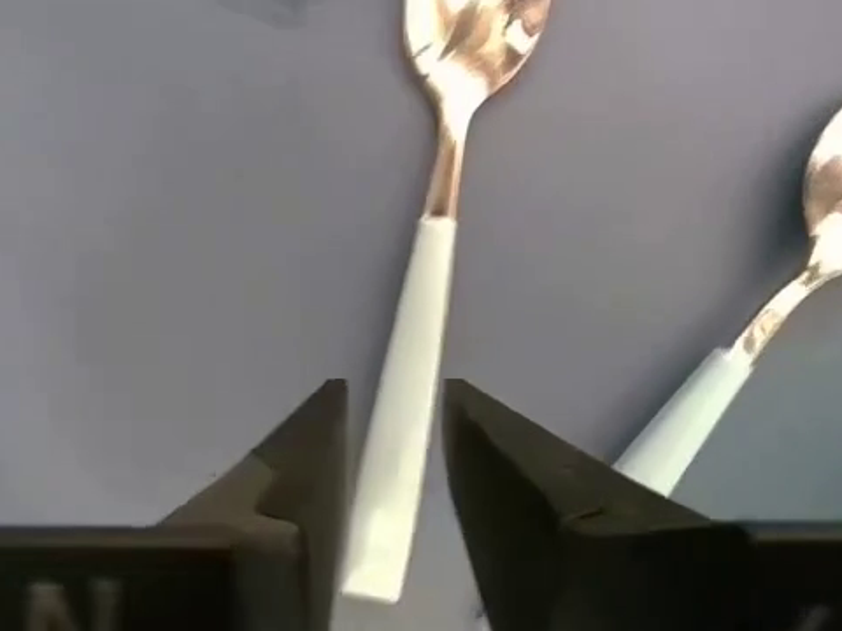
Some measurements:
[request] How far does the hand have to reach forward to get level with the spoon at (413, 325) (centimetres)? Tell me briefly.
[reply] The approach-axis offset between the TCP and the spoon at (413, 325) is 2.6 centimetres.
